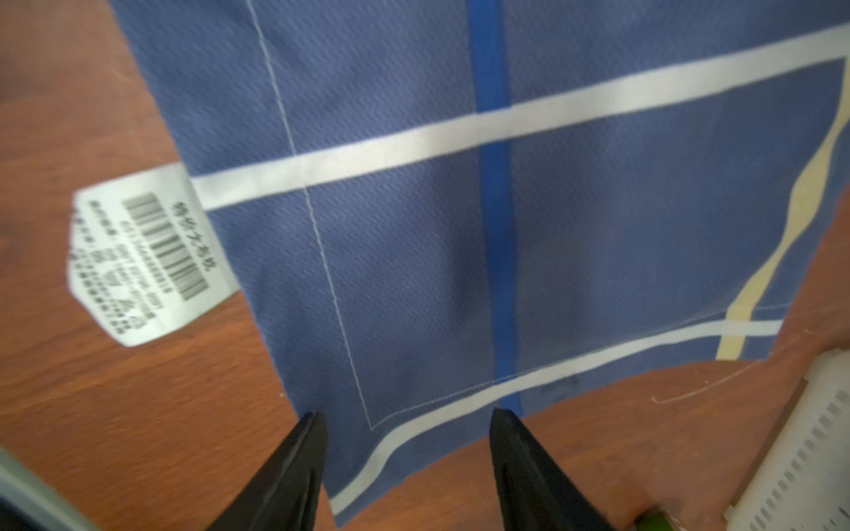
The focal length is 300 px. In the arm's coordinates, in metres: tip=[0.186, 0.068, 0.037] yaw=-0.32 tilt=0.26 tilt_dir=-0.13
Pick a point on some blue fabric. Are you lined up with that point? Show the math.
Blue fabric: pixel (506, 257)
Where the gripper would land: (401, 377)
Error right in the image ≈ 0.037 m
Error up in the image ≈ 0.045 m
Image right, in the arm's axes = (cos(yaw), sin(yaw)) = (cos(-0.32), sin(-0.32)) = (0.949, -0.315)
Image up, in the arm's axes = (-sin(yaw), cos(yaw)) = (0.315, 0.949)
Move = error right * image right + error up * image up = 0.037 * (0.949, -0.315) + 0.045 * (0.315, 0.949) = (0.049, 0.031) m
New position = tip + move = (0.186, 0.068) + (0.049, 0.031) = (0.235, 0.099) m
Length of the move = sqrt(0.049^2 + 0.031^2) = 0.058 m
Lined up (within 0.02 m)? 0.058 >= 0.02, so no
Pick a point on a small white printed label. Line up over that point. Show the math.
Small white printed label: pixel (148, 268)
Where the gripper would land: (401, 377)
Error right in the image ≈ -0.070 m
Error up in the image ≈ 0.050 m
Image right, in the arm's axes = (cos(yaw), sin(yaw)) = (cos(-0.32), sin(-0.32)) = (0.949, -0.315)
Image up, in the arm's axes = (-sin(yaw), cos(yaw)) = (0.315, 0.949)
Move = error right * image right + error up * image up = -0.070 * (0.949, -0.315) + 0.050 * (0.315, 0.949) = (-0.051, 0.070) m
New position = tip + move = (0.186, 0.068) + (-0.051, 0.070) = (0.135, 0.138) m
Length of the move = sqrt((-0.051)^2 + 0.070^2) = 0.087 m
Lined up before moving (within 0.02 m)? 0.087 >= 0.02, so no
